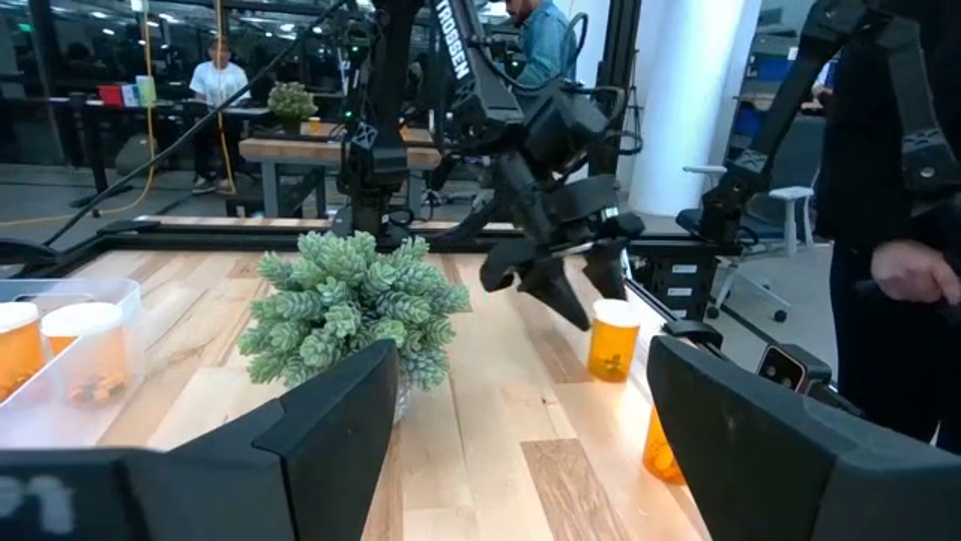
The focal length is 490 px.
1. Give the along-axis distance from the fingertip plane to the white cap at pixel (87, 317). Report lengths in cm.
22.1 centimeters
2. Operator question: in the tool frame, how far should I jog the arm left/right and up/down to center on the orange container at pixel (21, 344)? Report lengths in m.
left by 0.351 meters, down by 0.113 meters
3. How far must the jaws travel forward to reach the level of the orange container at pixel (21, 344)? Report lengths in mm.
217 millimeters
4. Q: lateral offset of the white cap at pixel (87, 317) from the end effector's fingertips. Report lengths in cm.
left by 30.0 centimeters
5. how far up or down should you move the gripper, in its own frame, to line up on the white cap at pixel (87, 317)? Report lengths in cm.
down by 9.3 centimeters
